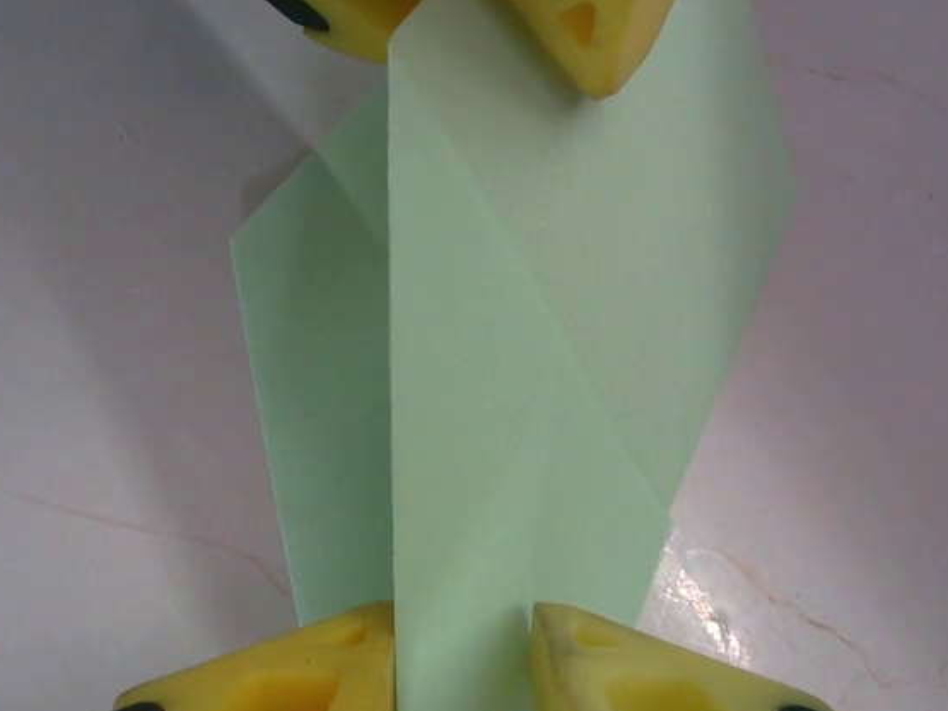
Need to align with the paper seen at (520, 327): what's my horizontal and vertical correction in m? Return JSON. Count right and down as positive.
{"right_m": 0.007, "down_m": -0.036}

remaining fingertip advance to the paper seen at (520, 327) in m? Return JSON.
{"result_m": 0.025}

